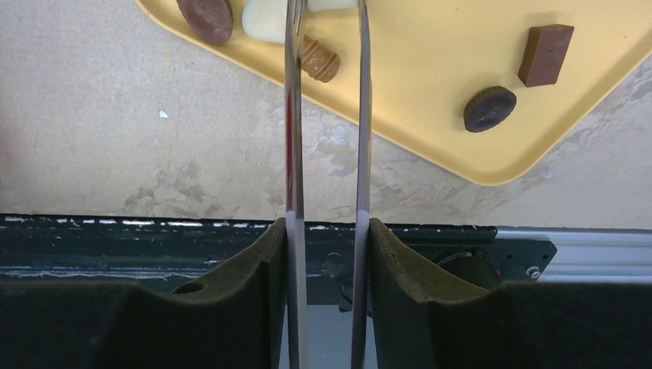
Prompt: Which side edge of the image is the yellow tray at <447, 44> not close to, right or left?
Response: left

Prompt: If the gripper is at the image centre, which way, left or right, must it move in the image to reach the yellow tray at <447, 44>?
Response: right

